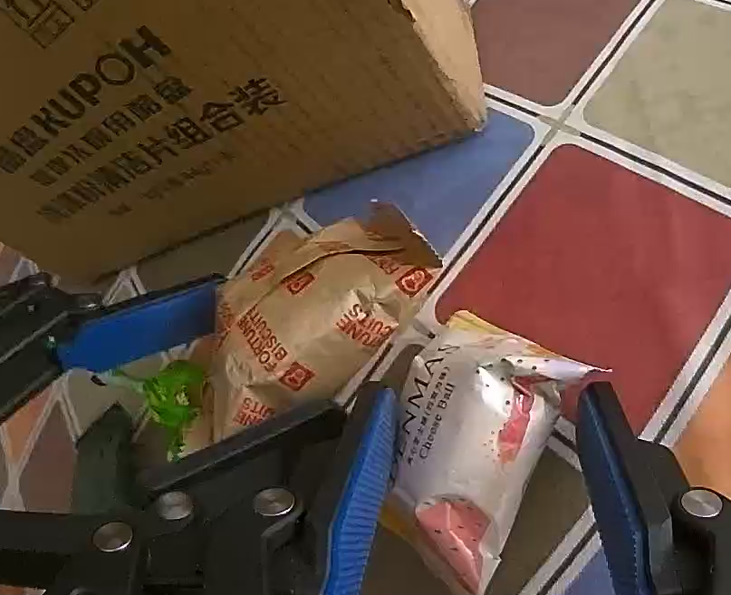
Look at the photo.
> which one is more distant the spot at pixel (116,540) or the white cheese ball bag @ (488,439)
The white cheese ball bag @ (488,439).
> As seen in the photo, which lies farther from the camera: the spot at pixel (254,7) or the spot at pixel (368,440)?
The spot at pixel (254,7).
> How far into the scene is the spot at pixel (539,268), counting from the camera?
Approximately 14.5 cm.
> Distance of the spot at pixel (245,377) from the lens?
Approximately 12.9 cm.
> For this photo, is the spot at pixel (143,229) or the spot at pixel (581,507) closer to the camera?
The spot at pixel (581,507).
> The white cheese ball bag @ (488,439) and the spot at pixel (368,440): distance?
Approximately 2.5 cm.
